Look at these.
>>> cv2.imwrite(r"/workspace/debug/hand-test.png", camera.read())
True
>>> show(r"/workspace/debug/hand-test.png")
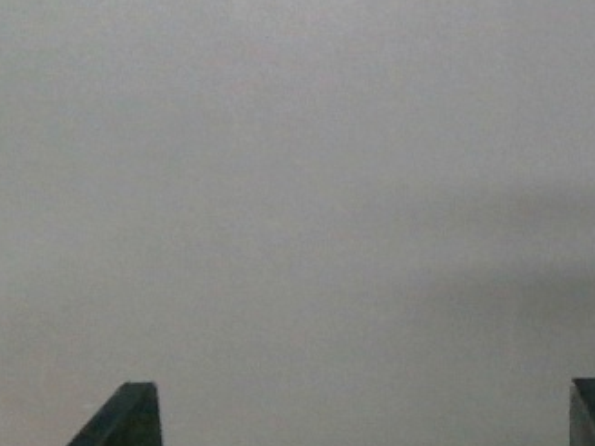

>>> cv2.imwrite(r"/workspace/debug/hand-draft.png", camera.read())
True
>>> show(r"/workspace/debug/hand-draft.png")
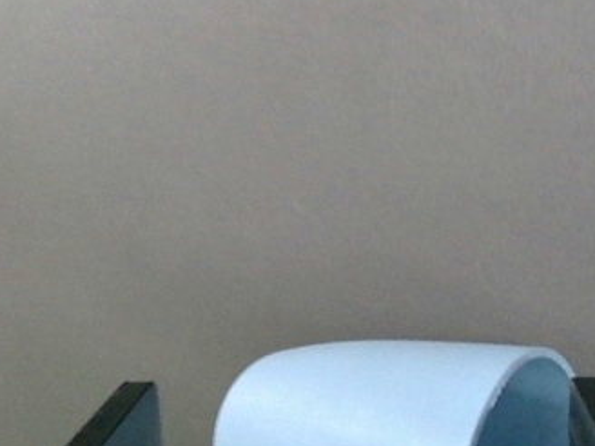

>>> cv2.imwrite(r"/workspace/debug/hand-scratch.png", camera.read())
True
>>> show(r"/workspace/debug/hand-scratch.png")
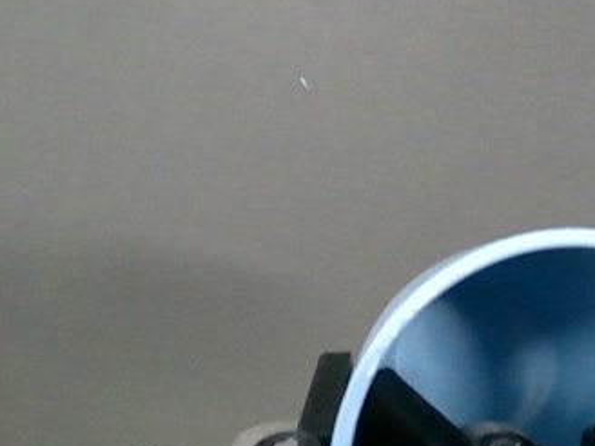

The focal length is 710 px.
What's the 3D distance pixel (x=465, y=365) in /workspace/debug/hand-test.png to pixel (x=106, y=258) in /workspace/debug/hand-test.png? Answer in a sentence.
The direct distance between pixel (x=465, y=365) in /workspace/debug/hand-test.png and pixel (x=106, y=258) in /workspace/debug/hand-test.png works out to 31.9 centimeters.
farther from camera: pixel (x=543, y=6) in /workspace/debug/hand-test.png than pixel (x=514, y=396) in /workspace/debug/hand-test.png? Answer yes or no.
no
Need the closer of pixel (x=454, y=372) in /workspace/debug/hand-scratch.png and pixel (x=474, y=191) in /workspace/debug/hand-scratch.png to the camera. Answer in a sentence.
Of pixel (x=474, y=191) in /workspace/debug/hand-scratch.png and pixel (x=454, y=372) in /workspace/debug/hand-scratch.png, the one nearer the lens is pixel (x=454, y=372) in /workspace/debug/hand-scratch.png.
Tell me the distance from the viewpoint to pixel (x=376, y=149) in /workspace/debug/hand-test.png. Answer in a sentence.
The camera sees pixel (x=376, y=149) in /workspace/debug/hand-test.png at a depth of 56.9 centimeters.
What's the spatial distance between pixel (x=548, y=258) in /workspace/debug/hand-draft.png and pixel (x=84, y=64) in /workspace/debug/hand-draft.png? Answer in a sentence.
The distance of pixel (x=548, y=258) in /workspace/debug/hand-draft.png from pixel (x=84, y=64) in /workspace/debug/hand-draft.png is about 29.0 centimeters.
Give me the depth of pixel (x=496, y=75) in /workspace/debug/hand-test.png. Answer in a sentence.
The distance between the camera and pixel (x=496, y=75) in /workspace/debug/hand-test.png comes out to 53.7 centimeters.
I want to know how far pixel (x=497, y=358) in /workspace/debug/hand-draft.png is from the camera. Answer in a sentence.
Seen from the camera, pixel (x=497, y=358) in /workspace/debug/hand-draft.png lies at a depth of 18.8 centimeters.
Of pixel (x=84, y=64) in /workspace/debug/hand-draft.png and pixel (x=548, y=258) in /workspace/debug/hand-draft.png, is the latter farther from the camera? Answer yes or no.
no
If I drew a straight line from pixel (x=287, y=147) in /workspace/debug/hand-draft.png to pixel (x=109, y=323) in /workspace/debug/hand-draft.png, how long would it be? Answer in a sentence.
The segment joining pixel (x=287, y=147) in /workspace/debug/hand-draft.png and pixel (x=109, y=323) in /workspace/debug/hand-draft.png has a length of 14.1 centimeters.
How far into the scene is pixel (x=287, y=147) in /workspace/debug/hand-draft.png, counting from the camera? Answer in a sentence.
By my estimate, pixel (x=287, y=147) in /workspace/debug/hand-draft.png is 30.7 centimeters from the camera.
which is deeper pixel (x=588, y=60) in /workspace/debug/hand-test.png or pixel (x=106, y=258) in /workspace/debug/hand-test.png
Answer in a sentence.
For pixel (x=588, y=60) in /workspace/debug/hand-test.png versus pixel (x=106, y=258) in /workspace/debug/hand-test.png, the deeper object is pixel (x=106, y=258) in /workspace/debug/hand-test.png.
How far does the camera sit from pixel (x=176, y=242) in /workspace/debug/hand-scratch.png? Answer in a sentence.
The estimated depth of pixel (x=176, y=242) in /workspace/debug/hand-scratch.png from the camera is 47.3 centimeters.
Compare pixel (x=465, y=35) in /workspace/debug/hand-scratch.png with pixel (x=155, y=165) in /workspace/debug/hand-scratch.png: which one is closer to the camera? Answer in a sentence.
Pixel (x=465, y=35) in /workspace/debug/hand-scratch.png and pixel (x=155, y=165) in /workspace/debug/hand-scratch.png differ in depth, and the closer of them is pixel (x=465, y=35) in /workspace/debug/hand-scratch.png.
